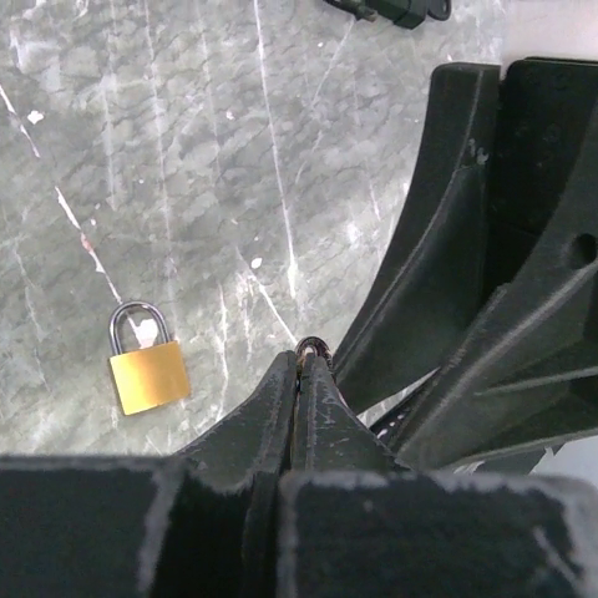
- Before the grasp: does the brass padlock fit within a 5.4 cm grip aperture?
- yes
- Please tell me how long the brass padlock is.
- approximately 5.8 cm
